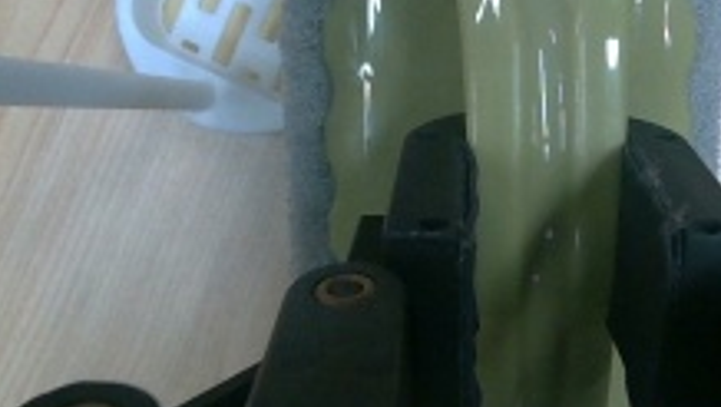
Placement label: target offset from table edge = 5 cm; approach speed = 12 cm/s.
Q: does the spot at pixel (514, 352) sit closer to the lens than the spot at pixel (196, 206) does
Answer yes or no.
A: Yes.
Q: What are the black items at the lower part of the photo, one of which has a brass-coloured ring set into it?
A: Parts of the gripper
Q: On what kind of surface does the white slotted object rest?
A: A light wood-grain surface
Q: Depth estimate for the spot at pixel (567, 1), please. I need it in m. A rough figure will do. Tell me briefly.
A: Around 0.09 m.
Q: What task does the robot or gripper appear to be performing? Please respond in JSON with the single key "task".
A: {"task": "grasping an object by its handle"}
Q: Does the camera see the spot at pixel (4, 177) at a greater distance than the yellow-green scrubber @ (517, 71)? Answer yes or no.
A: Yes.
Q: Is the spot at pixel (150, 296) less than 0.1 m from the camera? Answer yes or no.
A: No.
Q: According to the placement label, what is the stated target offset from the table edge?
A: 5 cm
